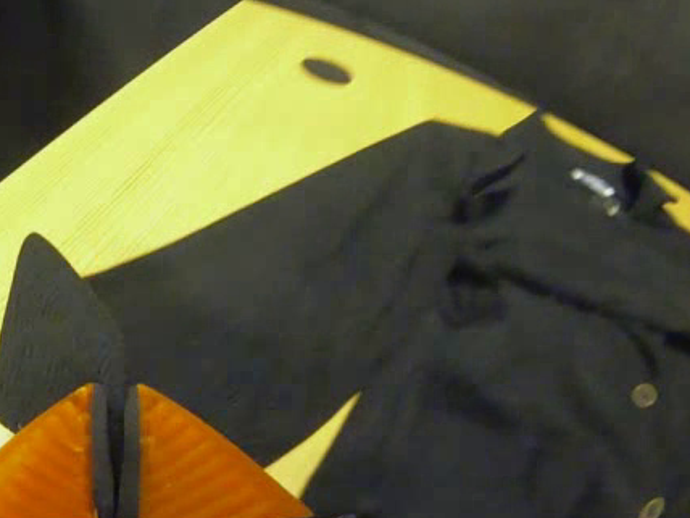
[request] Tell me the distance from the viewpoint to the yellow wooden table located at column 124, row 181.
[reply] approximately 25.8 centimeters
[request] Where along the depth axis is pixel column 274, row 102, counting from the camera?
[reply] approximately 36.9 centimeters
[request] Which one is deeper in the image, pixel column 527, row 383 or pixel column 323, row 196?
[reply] pixel column 323, row 196
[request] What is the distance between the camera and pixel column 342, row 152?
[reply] approximately 35.0 centimeters
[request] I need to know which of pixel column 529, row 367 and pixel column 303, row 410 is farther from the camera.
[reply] pixel column 529, row 367
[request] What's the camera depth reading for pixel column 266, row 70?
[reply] approximately 40.5 centimeters
